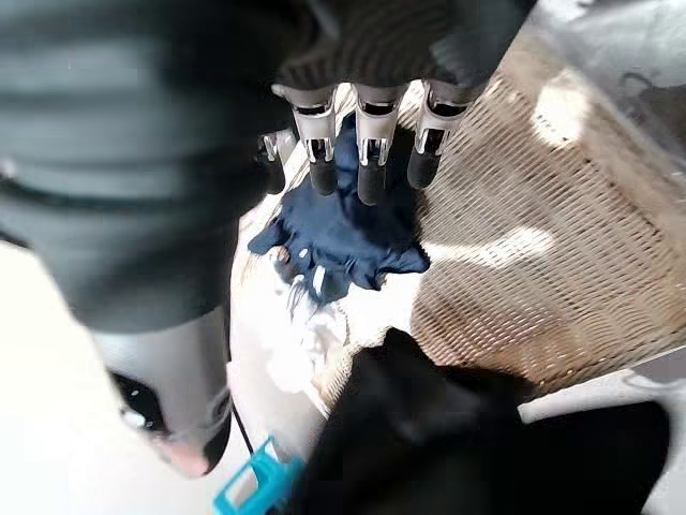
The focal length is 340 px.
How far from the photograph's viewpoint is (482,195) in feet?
0.917

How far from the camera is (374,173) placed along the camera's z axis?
0.623 feet

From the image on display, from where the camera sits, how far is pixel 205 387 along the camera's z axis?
4.17 inches

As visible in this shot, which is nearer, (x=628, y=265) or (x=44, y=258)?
(x=44, y=258)

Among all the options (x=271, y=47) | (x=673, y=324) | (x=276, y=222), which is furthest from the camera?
(x=276, y=222)

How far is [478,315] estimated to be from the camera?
0.315m

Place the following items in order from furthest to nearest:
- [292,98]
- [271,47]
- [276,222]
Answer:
1. [276,222]
2. [292,98]
3. [271,47]

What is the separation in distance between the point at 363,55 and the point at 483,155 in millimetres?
231

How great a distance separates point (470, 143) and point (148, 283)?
276 mm

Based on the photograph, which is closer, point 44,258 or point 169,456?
point 44,258

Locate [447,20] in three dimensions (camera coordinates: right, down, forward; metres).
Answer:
(0.024, -0.051, 0.068)

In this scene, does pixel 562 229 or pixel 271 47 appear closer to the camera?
pixel 271 47

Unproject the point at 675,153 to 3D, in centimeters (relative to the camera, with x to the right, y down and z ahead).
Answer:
(20.1, -6.9, 19.2)

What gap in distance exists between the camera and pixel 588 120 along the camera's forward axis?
21.5cm

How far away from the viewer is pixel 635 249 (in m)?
0.221

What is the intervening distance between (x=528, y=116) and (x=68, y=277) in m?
0.281

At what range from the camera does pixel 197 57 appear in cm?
4.7

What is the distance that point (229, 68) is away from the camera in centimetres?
5.1

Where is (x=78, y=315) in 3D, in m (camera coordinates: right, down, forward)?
(-0.052, 0.009, 0.071)

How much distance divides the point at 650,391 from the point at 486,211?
166 mm

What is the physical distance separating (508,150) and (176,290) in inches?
10.53

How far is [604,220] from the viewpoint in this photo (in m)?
0.228

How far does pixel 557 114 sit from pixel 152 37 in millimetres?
265
